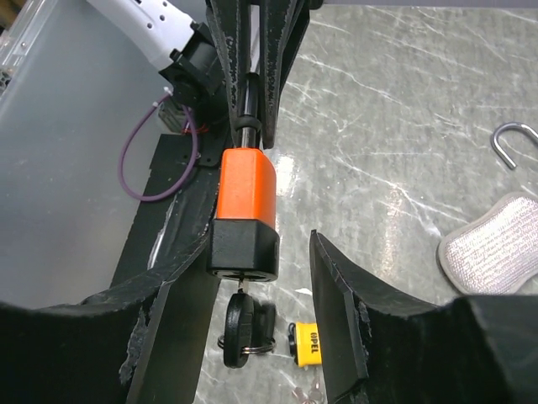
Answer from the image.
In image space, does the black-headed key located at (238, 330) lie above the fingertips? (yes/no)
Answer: No.
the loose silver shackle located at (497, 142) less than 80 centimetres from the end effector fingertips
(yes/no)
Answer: Yes.
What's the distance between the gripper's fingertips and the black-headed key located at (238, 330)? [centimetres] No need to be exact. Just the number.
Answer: 5
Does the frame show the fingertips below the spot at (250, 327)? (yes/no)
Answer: No.
